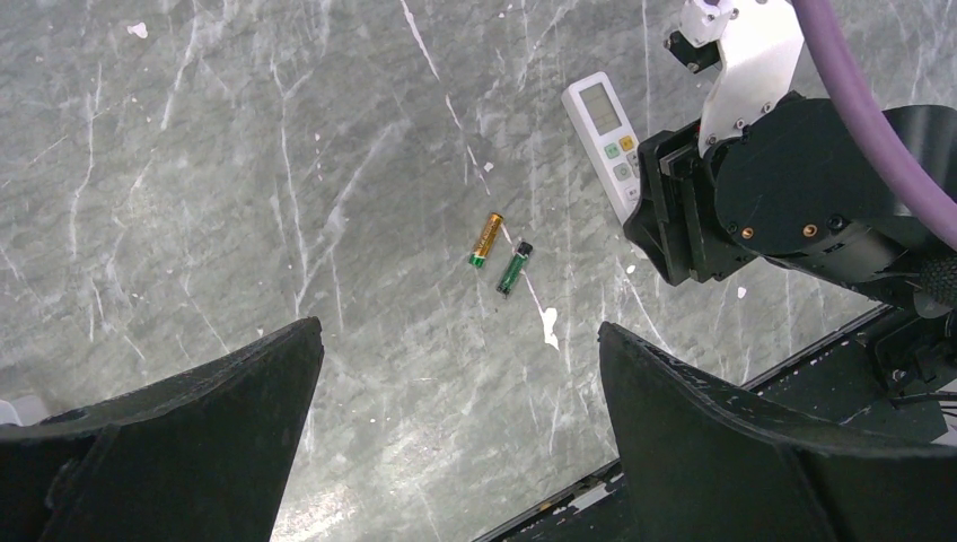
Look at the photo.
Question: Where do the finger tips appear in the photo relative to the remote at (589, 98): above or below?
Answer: In the photo, the finger tips are below the remote at (589, 98).

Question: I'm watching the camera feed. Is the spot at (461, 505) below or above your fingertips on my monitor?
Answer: The spot at (461, 505) appears below the fingertips in the photo.

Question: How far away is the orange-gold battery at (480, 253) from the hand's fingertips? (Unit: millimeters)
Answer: roughly 219 mm

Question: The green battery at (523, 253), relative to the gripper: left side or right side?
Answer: Right.

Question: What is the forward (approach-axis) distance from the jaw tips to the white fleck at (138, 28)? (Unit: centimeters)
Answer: The white fleck at (138, 28): 25.6 cm.

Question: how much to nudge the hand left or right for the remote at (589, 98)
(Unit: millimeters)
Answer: 90 mm to the right, more or less.

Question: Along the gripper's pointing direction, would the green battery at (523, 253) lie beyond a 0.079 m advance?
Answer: Yes.

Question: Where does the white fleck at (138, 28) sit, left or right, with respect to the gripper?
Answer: It's left for the white fleck at (138, 28).

